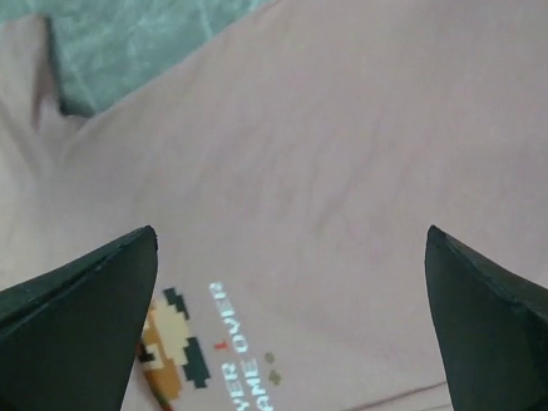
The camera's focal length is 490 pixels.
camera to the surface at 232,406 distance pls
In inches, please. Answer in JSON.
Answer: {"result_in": 15}
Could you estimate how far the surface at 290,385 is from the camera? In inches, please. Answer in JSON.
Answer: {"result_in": 14}
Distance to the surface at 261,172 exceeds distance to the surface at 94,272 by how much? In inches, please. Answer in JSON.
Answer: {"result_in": 9}
